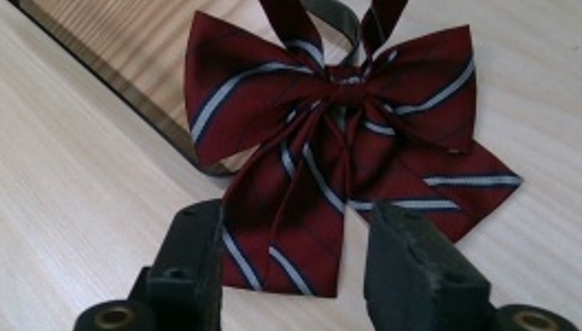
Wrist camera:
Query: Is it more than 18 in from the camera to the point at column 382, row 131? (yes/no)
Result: No.
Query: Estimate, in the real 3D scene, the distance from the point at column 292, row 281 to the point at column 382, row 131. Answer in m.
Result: 0.076 m.
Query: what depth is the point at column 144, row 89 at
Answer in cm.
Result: 24.9 cm.
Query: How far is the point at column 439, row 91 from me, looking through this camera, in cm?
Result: 21.7 cm.
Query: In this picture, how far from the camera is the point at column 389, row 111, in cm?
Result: 21.1 cm.
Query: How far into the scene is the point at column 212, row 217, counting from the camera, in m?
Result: 0.092 m.
